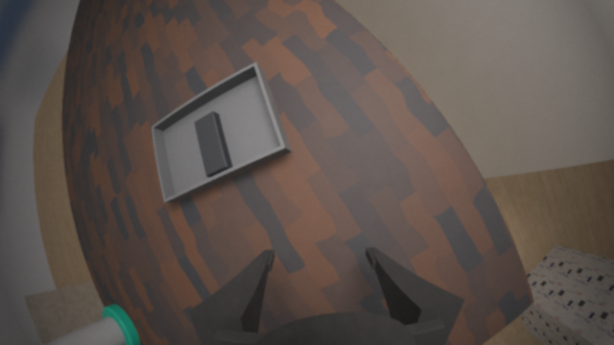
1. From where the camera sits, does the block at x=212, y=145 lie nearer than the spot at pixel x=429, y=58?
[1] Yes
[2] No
1
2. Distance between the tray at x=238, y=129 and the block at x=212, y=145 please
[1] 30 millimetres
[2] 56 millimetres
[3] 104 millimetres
1
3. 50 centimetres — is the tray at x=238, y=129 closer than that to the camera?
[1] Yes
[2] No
1
